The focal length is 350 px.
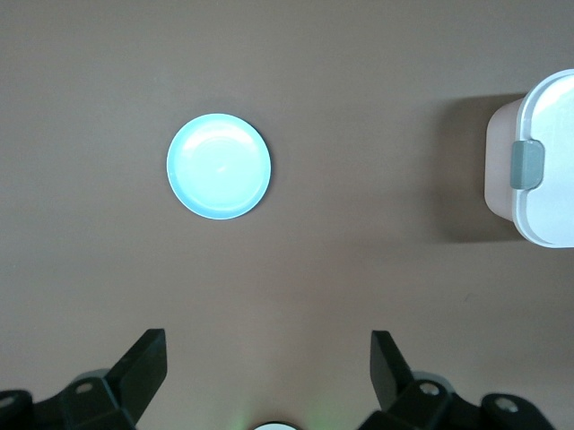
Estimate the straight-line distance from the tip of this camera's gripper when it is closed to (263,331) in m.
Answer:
0.547

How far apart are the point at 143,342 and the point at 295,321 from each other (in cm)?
56.8

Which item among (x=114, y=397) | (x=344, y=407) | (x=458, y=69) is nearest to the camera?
(x=114, y=397)

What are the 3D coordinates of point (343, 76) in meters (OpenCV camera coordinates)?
(0.091, -0.244, 0.594)

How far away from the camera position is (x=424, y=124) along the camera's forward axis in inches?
23.75

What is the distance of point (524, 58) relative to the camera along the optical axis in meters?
0.578

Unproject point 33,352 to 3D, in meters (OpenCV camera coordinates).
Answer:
(-0.531, 0.277, 0.714)

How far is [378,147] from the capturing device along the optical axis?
614 millimetres

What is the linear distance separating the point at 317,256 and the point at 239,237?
0.152m

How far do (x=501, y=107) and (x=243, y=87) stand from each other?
0.431 m

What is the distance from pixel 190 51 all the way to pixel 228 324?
20.04 inches

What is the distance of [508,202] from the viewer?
20.51 inches

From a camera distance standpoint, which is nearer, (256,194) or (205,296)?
(256,194)

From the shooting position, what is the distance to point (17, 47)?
60.6 cm

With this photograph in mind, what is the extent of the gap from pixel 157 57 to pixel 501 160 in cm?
59.3

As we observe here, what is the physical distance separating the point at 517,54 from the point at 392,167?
0.274 meters

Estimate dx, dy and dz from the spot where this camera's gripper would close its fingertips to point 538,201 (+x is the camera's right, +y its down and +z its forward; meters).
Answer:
(0.348, -0.086, 0.303)

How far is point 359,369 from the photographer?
69.4 cm

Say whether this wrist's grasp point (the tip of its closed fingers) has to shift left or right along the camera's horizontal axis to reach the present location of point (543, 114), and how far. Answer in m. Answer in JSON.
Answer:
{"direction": "right", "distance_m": 0.340}

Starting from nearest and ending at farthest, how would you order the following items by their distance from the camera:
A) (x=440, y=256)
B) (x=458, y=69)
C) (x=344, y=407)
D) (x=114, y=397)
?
1. (x=114, y=397)
2. (x=458, y=69)
3. (x=440, y=256)
4. (x=344, y=407)

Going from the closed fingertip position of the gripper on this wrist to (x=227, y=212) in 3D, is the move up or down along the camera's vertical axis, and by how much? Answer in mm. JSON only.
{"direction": "up", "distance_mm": 73}

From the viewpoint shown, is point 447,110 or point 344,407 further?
point 344,407

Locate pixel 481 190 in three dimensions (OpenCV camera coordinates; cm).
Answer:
(34.4, -5.1, 62.1)

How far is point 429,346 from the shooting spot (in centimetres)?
67.9

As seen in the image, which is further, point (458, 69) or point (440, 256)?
point (440, 256)

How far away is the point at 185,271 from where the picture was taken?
669mm

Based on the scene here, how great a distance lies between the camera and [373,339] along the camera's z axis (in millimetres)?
150
